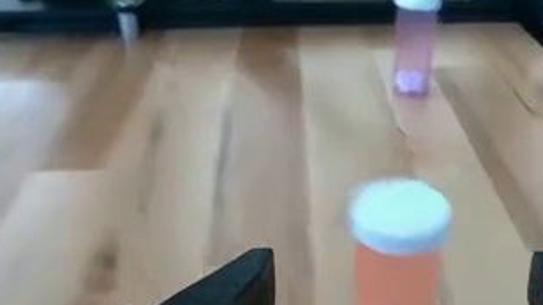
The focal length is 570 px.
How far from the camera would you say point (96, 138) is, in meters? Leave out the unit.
0.32
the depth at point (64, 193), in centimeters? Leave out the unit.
28
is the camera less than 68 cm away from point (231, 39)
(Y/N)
Y
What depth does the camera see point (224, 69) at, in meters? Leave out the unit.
0.40
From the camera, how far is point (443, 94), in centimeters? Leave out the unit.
35
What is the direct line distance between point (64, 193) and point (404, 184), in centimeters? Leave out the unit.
18
